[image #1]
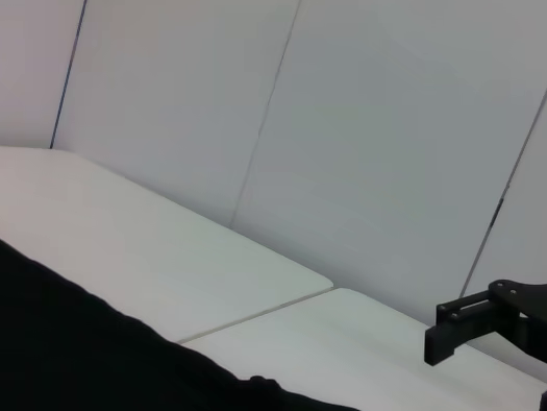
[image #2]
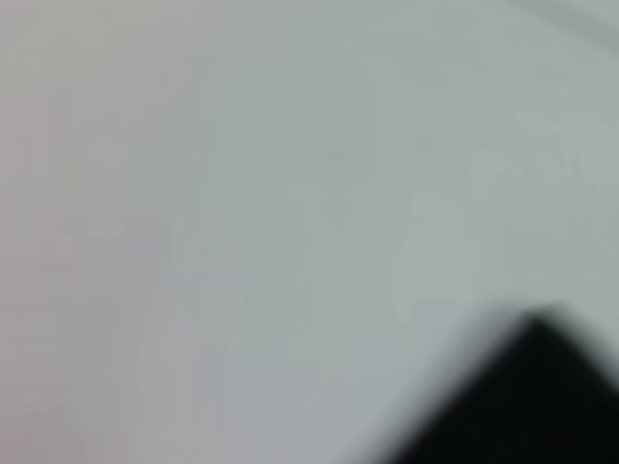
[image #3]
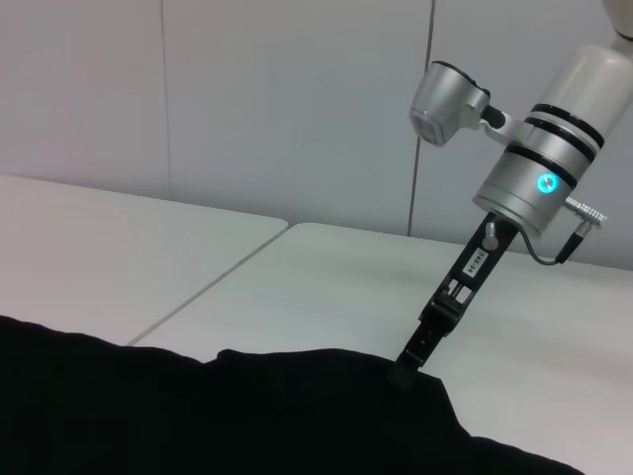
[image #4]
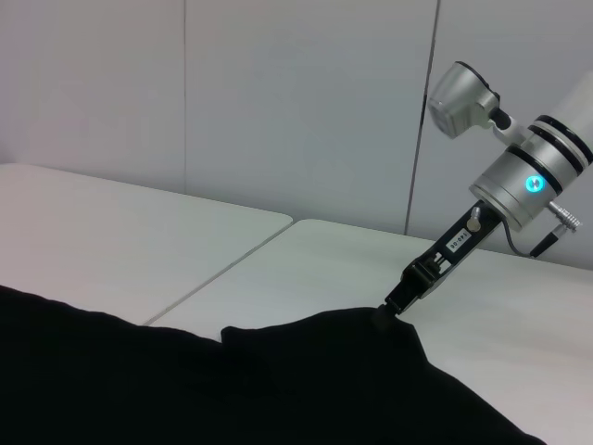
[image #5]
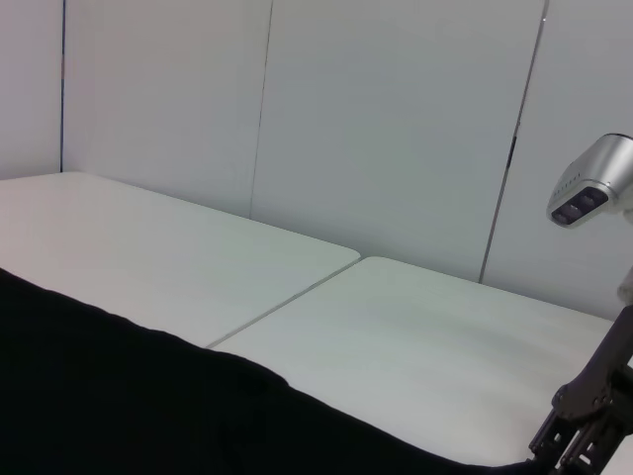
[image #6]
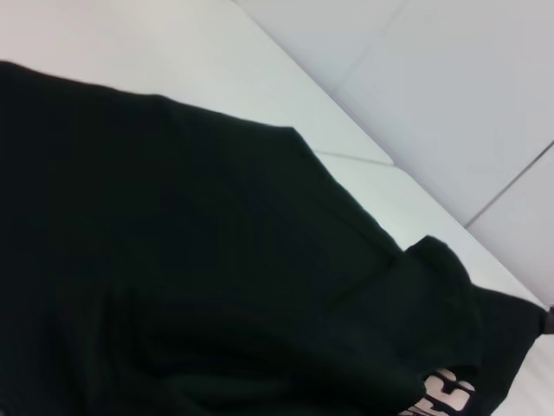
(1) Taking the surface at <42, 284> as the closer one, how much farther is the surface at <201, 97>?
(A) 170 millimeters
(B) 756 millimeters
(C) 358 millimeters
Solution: (C) 358 millimeters
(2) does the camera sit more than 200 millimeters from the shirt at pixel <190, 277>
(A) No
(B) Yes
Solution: (B) Yes
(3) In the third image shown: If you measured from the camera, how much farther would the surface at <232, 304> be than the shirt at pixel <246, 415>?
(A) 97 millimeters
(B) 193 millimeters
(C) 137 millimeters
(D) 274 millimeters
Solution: (B) 193 millimeters
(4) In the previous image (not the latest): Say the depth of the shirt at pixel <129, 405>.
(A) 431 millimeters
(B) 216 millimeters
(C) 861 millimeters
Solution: (A) 431 millimeters
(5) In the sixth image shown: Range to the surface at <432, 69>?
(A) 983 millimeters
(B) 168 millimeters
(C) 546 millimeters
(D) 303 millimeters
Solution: (A) 983 millimeters
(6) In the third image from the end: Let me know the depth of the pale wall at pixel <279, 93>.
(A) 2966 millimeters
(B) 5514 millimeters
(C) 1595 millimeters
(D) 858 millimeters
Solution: (D) 858 millimeters
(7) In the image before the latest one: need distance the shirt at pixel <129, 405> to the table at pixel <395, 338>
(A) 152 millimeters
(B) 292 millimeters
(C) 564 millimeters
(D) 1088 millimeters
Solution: (B) 292 millimeters
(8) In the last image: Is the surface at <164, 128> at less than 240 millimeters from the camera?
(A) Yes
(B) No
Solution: (B) No
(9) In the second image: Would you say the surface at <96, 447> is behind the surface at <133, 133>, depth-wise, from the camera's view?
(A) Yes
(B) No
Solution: (B) No
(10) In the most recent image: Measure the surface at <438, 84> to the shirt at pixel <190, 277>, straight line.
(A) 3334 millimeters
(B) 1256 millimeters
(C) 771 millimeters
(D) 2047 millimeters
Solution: (C) 771 millimeters
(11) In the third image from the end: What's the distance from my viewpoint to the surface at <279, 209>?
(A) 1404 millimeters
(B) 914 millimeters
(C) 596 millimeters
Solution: (B) 914 millimeters
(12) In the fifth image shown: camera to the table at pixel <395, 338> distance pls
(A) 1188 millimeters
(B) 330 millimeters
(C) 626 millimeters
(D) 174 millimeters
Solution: (C) 626 millimeters
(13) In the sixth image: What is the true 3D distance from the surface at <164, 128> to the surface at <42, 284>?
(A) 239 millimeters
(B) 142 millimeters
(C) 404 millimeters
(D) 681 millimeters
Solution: (A) 239 millimeters
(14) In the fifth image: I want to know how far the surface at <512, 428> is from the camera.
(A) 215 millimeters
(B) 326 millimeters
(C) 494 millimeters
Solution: (C) 494 millimeters
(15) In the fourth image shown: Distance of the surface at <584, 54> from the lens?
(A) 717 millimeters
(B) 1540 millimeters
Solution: (A) 717 millimeters
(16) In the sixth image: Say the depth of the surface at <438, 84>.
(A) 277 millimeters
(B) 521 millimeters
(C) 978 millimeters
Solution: (C) 978 millimeters
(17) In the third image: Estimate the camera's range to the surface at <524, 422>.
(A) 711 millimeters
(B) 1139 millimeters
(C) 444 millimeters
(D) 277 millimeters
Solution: (C) 444 millimeters
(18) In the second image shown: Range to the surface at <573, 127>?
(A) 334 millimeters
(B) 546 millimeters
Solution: (A) 334 millimeters
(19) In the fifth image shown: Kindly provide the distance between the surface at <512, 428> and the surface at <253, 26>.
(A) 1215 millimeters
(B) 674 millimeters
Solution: (B) 674 millimeters
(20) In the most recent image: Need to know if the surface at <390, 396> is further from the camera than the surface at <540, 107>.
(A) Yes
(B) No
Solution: (B) No
